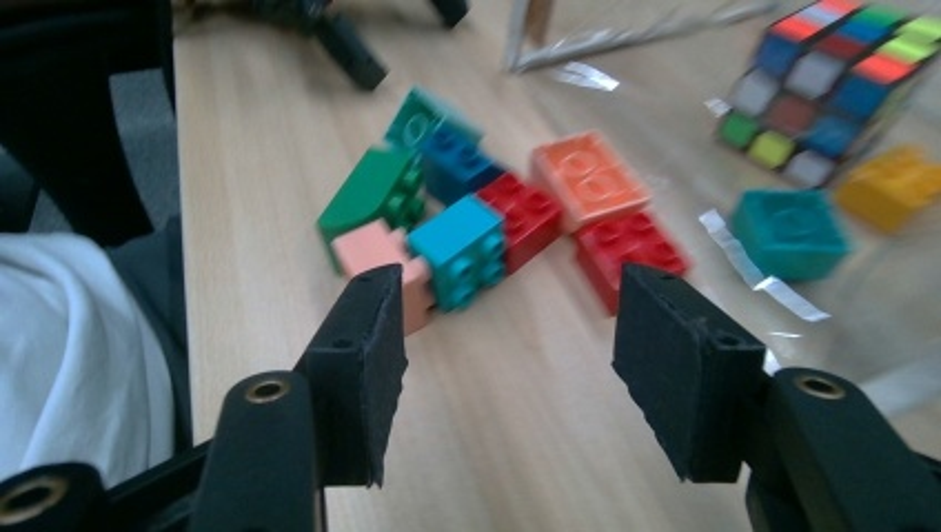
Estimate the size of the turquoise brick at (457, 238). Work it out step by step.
Physical size ~ 3.3 cm
Opposite edges: (444, 211), (482, 286)
Size in pixels = sqrt((482 - 444)**2 + (286 - 211)**2) = 84 px
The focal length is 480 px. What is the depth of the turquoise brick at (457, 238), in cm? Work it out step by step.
Depth = focal length * physical size / size in pixels = 480 * 3.3 / 84 = 18.9 cm
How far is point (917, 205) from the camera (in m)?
0.20
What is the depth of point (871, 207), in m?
0.21
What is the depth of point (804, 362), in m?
0.17
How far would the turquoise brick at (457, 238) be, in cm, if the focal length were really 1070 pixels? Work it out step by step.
Depth = focal length * physical size / size in pixels = 1070 * 3.3 / 84 = 42.0 cm
